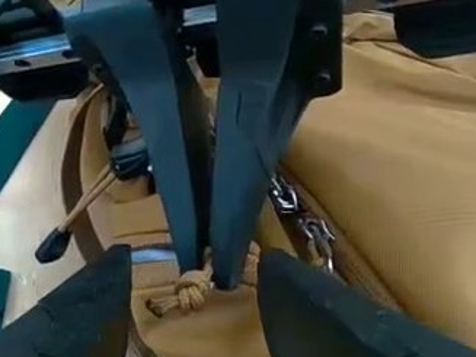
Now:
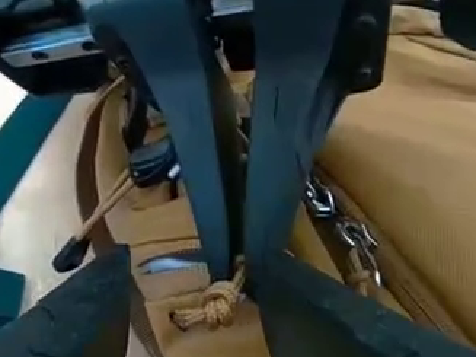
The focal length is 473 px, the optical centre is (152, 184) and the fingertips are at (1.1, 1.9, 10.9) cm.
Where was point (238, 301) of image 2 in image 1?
[209, 288]
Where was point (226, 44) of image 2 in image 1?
[198, 52]
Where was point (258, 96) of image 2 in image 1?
[222, 102]
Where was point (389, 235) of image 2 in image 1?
[345, 230]
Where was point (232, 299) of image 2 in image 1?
[203, 286]
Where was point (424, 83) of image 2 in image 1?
[391, 88]
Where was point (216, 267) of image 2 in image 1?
[185, 257]
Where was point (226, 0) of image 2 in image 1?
[195, 11]
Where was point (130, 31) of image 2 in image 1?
[105, 41]
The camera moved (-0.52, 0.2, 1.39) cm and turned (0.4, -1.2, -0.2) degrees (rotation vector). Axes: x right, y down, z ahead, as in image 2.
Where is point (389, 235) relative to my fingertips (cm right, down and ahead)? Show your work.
Match in image 1: (345, 230)
Lens distortion: small
With the camera's turn undone = (345, 230) rotated by (-0.4, 1.2, 0.2) degrees = (357, 234)
Disparity in x = 357 − 389 = -32 px
Pixels from centre = 357 − 152 = 205 px
Depth = (focal length × move right − pixels from centre × move ahead) ÷ disparity = (473 × (-0.52) − 205 × 1.39) ÷ (-32) = (-245.96 − 284.95) ÷ (-32) = -530.91 ÷ (-32) = 16.6 cm
Right of the camera = (x − centre x) × depth ÷ focal length = (389 − 152) × 16.6 ÷ 473 = 8.3 cm
Down from the camera = (y − centre y) × depth ÷ focal length = (235 − 184) × 16.6 ÷ 473 = 1.8 cm
From the fingertips = (right, down, depth) − fingertips = (8.3, 1.8, 16.6) − (1.1, 1.9, 10.9) = (7.2, -0.1, 5.7) cm
Is that point where the fingertips would close? no
